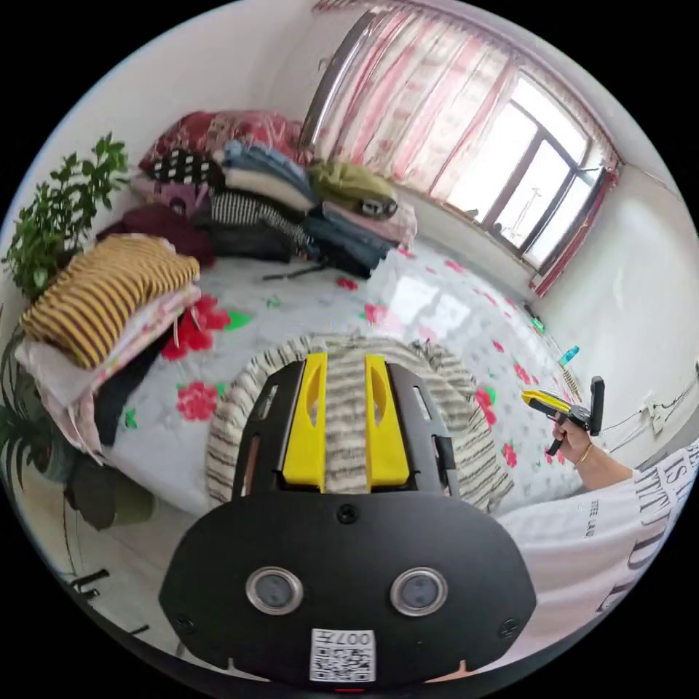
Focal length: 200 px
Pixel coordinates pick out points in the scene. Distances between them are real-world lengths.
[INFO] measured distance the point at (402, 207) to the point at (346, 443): 94 centimetres.
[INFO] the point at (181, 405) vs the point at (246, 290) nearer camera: The point at (181, 405).
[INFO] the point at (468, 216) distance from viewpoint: 174 centimetres.
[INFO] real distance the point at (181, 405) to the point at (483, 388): 88 centimetres.
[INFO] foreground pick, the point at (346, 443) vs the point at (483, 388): The point at (346, 443).
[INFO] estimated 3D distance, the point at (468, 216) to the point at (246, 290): 240 centimetres.
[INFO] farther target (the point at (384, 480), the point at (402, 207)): The point at (402, 207).
